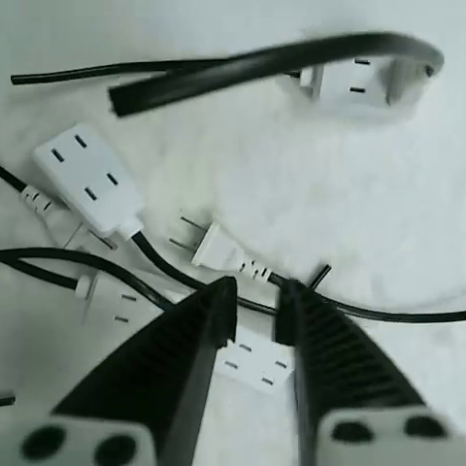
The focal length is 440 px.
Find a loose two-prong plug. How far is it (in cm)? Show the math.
Position in the image: (213, 249)
Edge pixels: (208, 268), (233, 238)
Size in pixels = √((233 - 208)² + (268 - 238)²) = 39 px
Actual size ≈ 2.0 cm
Distance = focal length · actual size / size in pixels = 440 · 2.0 / 39 = 22.6 cm
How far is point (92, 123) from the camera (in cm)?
21.8
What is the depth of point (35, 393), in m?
0.249
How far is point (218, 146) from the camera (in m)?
0.220
